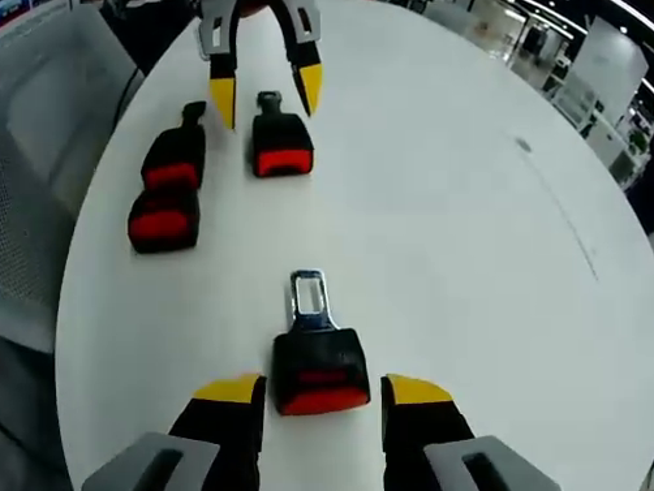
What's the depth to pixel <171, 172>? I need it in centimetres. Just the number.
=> 19.0
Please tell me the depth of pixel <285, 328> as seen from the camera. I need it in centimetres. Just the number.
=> 17.3
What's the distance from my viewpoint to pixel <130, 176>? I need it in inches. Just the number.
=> 8.6
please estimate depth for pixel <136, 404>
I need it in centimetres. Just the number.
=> 12.6
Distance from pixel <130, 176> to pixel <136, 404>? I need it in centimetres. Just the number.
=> 20.9
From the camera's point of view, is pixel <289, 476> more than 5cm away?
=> yes
